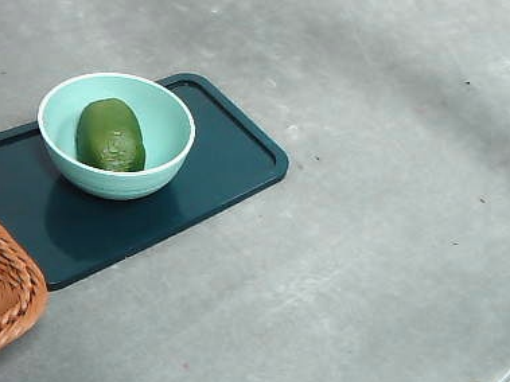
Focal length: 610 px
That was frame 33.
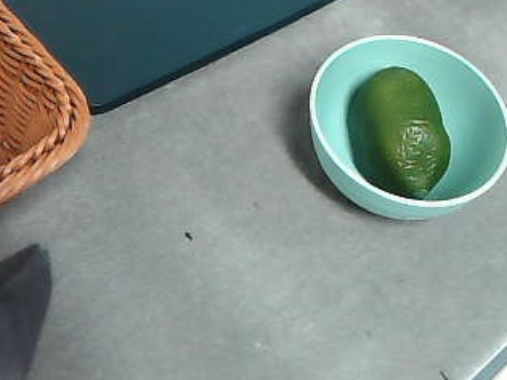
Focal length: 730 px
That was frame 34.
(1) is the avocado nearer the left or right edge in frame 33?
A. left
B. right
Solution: A
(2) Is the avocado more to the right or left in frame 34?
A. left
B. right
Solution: B
